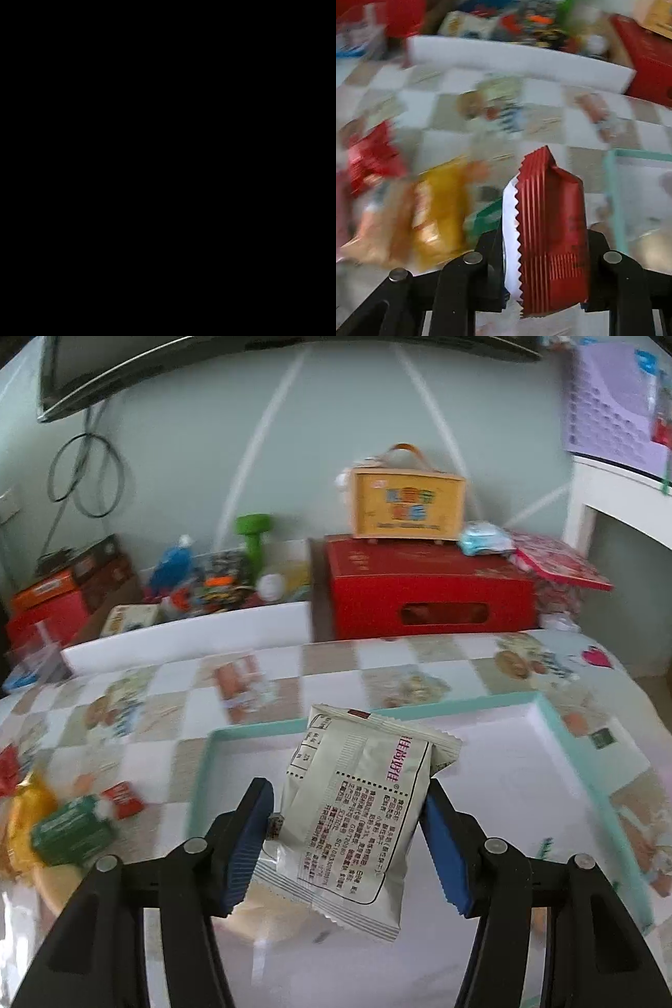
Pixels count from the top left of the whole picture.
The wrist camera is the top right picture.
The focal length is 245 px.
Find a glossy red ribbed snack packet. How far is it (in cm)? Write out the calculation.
Location: (554, 234)
Edges: (502, 233), (586, 228)
Size in pixels = sqrt((586 - 502)^2 + (233 - 228)^2) = 84 px
Actual size ≈ 2.8 cm
Depth = focal length * actual size / size in pixels = 245 * 2.8 / 84 = 8.2 cm
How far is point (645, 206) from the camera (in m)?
0.288
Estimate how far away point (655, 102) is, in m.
0.505
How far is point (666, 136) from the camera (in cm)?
37.8
